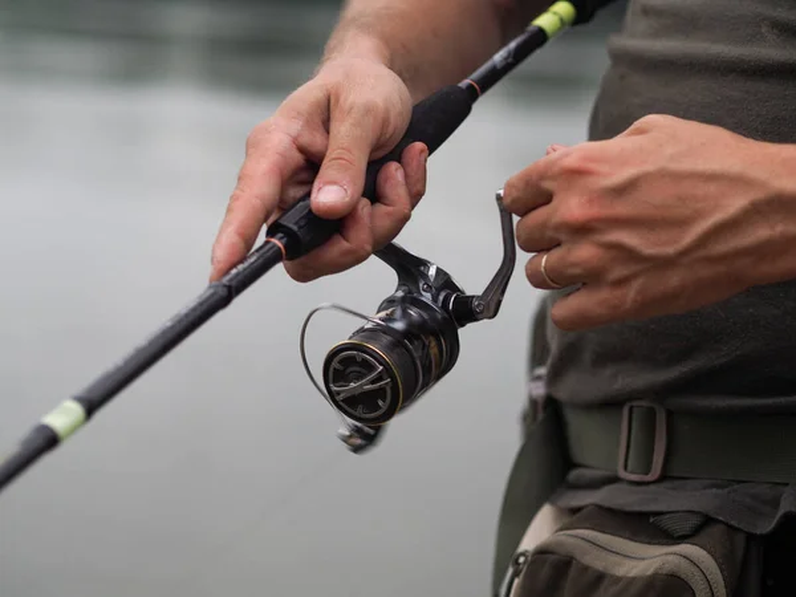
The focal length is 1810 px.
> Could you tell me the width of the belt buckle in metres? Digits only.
0.03
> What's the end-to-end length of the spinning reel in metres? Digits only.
0.17
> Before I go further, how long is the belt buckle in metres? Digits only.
0.05
